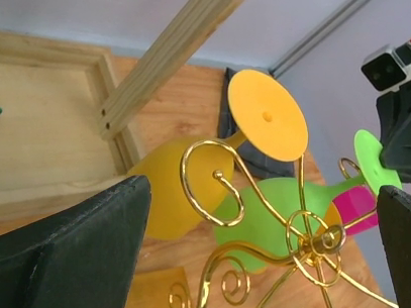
Question: Suppose you drive the end effector forward by 0.7 in. Would you still come up short of the gold rack located at (309, 243)?
Answer: yep

Question: In this wrist-cam shot, is the wooden post located at (217, 1) right of the fingers?
Answer: nope

Question: how far is the wooden post located at (217, 1) in front of gripper along the direction its pointing
Answer: approximately 12.2 in

Question: Align with the gold rack located at (309, 243): left or right?
Answer: right

